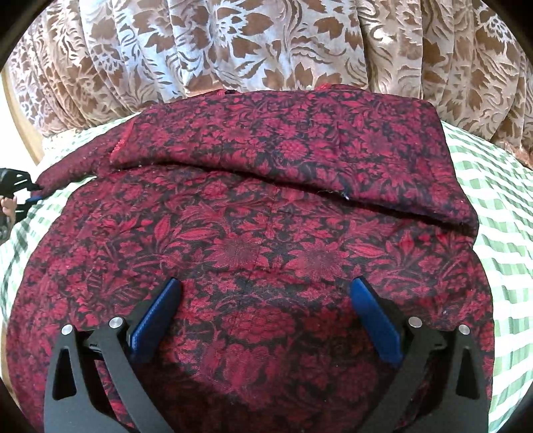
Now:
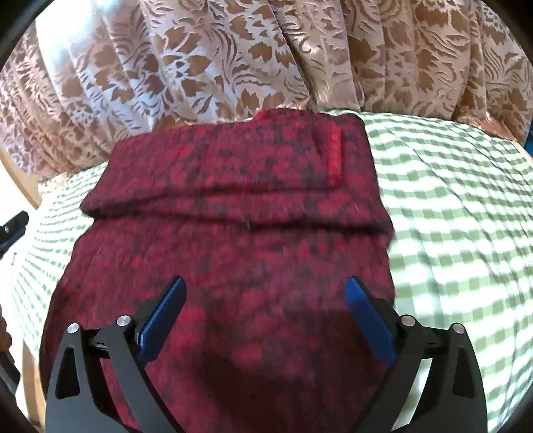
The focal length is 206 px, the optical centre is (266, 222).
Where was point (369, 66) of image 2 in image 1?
[435, 70]
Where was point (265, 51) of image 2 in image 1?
[334, 27]
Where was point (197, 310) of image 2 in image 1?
[279, 315]
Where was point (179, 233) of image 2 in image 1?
[235, 194]
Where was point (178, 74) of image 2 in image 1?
[231, 30]
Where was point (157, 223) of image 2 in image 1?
[197, 177]
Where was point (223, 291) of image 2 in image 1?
[320, 286]
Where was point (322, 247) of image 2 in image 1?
[430, 237]
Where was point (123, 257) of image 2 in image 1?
[136, 217]
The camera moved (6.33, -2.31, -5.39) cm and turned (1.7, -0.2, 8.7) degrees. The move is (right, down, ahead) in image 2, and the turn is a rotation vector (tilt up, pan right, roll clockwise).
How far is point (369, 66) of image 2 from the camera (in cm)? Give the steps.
In image 1: (435, 70)
Lens distortion: too large to triangulate
Depth ≈ 23.2 cm
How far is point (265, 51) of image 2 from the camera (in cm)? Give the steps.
In image 1: (334, 27)
Lens distortion: too large to triangulate
Depth ≈ 26.4 cm
